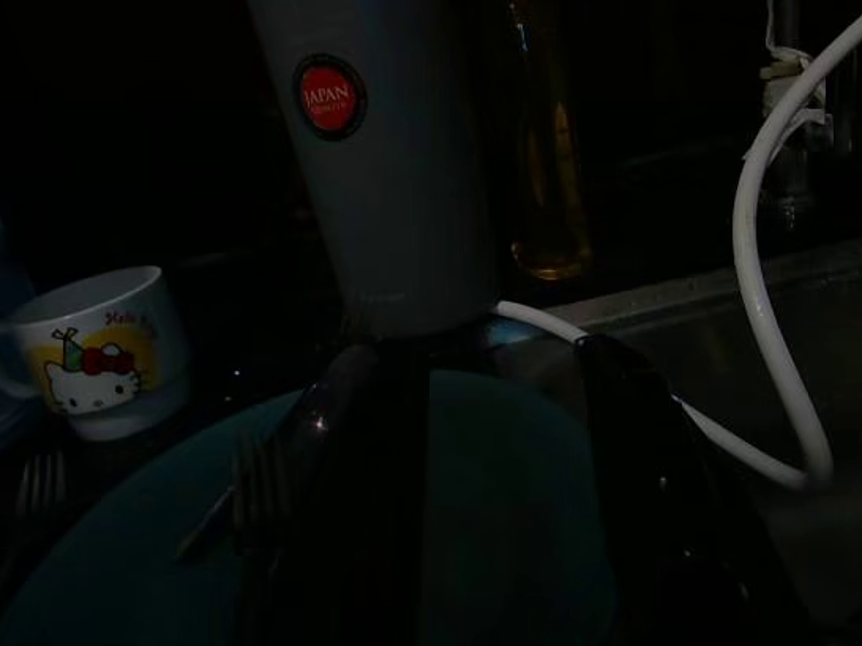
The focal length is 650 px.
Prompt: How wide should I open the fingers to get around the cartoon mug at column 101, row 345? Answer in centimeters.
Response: 10.9 centimetres.

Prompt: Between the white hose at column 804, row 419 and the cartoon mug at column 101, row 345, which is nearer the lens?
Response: The white hose.

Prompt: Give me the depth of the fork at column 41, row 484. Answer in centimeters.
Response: 32.9 centimetres.

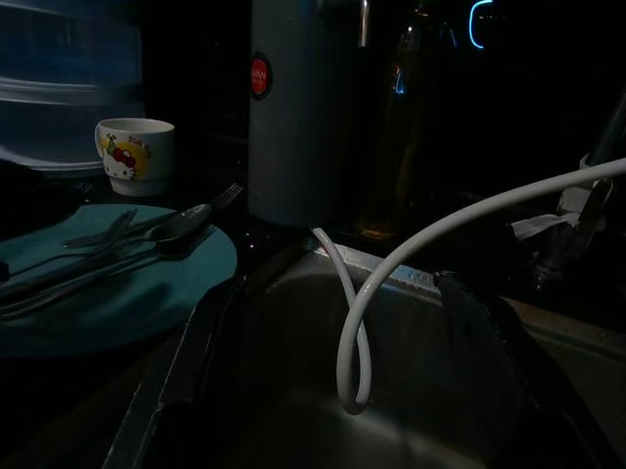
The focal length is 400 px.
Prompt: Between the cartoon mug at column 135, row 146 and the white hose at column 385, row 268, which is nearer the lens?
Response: The white hose.

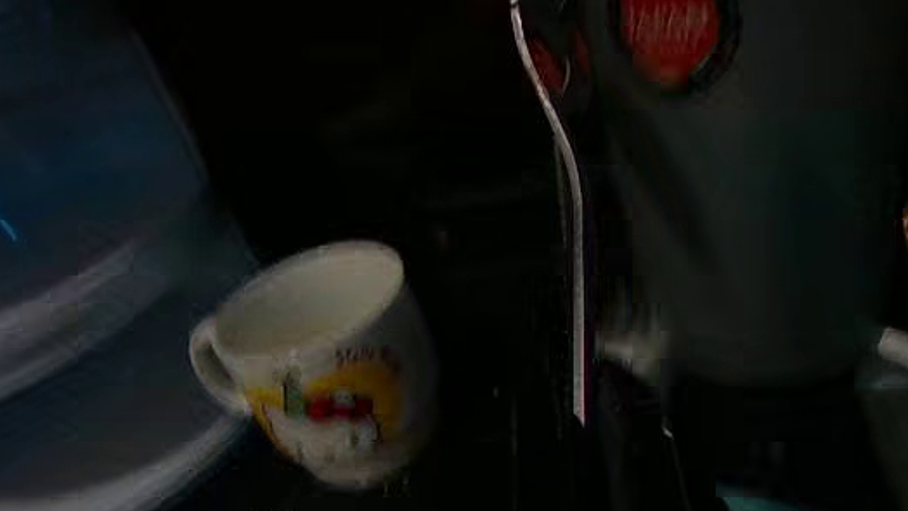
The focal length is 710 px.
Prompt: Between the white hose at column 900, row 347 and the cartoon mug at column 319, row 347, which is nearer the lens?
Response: The cartoon mug.

